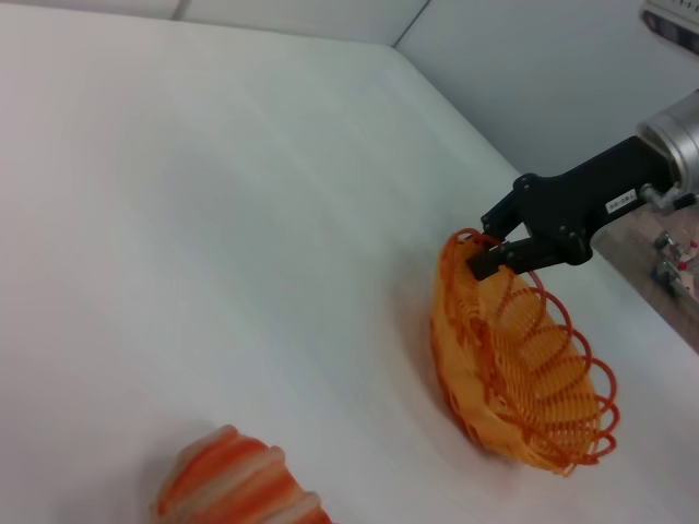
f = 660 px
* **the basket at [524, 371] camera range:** 45.9 cm
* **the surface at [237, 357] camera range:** 31.2 cm
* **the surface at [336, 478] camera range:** 30.1 cm
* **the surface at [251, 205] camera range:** 40.4 cm
